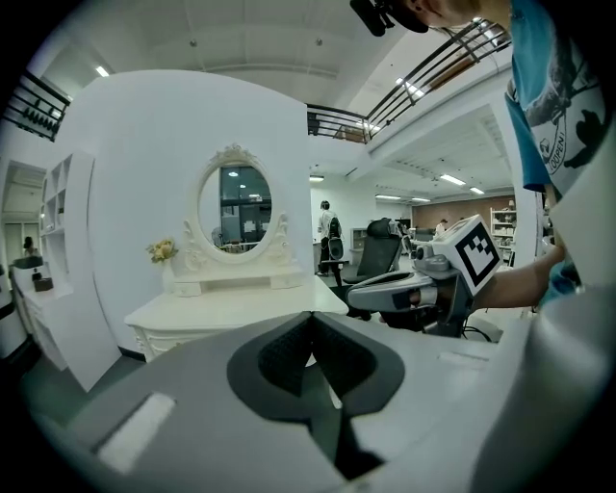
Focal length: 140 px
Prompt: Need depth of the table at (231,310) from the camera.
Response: 0.526 m.

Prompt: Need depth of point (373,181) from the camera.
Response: 4.054 m.

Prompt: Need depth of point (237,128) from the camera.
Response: 0.703 m.

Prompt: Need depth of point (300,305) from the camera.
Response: 0.574 m.

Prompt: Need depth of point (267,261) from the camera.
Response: 0.826 m.

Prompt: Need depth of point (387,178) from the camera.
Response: 3.732 m.

